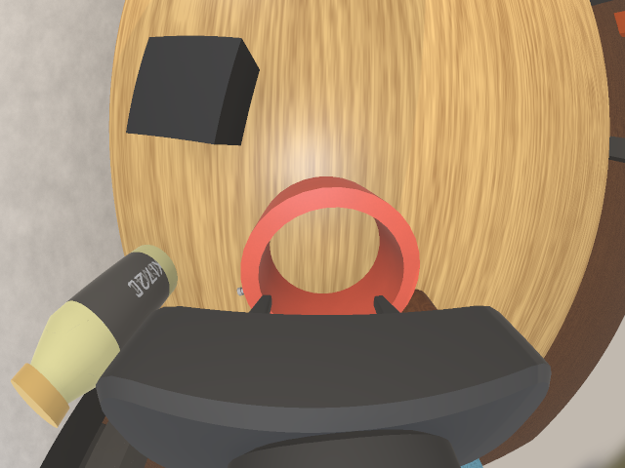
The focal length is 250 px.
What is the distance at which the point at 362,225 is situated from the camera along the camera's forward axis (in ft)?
0.555

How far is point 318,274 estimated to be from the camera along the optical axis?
0.590 ft

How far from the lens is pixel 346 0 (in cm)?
11.8

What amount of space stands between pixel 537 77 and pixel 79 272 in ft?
2.582

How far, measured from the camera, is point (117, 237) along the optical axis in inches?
21.19

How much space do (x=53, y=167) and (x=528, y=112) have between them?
705mm

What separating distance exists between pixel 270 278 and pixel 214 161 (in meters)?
0.083

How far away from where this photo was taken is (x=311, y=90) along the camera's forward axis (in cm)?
14.0

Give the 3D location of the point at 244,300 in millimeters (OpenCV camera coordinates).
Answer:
(-52, 51, 185)

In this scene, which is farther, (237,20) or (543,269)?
(543,269)

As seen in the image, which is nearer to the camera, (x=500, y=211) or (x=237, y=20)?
(x=237, y=20)

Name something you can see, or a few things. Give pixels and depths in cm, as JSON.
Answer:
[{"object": "bottle", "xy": [94, 331], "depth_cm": 8.5}, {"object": "block", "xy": [193, 89], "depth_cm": 9.2}]

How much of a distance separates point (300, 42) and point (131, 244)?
0.192 metres

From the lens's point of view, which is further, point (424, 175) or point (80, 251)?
point (80, 251)

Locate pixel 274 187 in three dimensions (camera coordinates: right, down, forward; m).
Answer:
(-0.024, -0.029, 0.159)

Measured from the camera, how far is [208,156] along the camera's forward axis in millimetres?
150

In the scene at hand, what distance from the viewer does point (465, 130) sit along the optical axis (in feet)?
0.488

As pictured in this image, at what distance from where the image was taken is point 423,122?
5.80 inches
